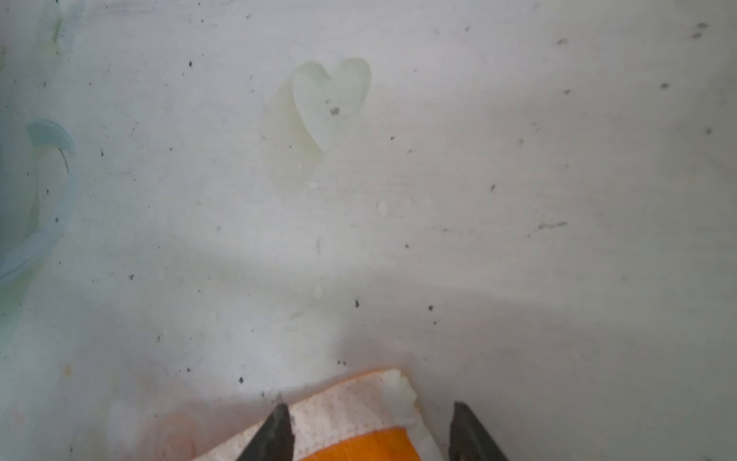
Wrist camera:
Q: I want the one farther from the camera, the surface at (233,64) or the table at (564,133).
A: the surface at (233,64)
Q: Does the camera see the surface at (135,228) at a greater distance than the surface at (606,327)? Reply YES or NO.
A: YES
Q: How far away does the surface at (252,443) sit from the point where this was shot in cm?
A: 7.4 cm
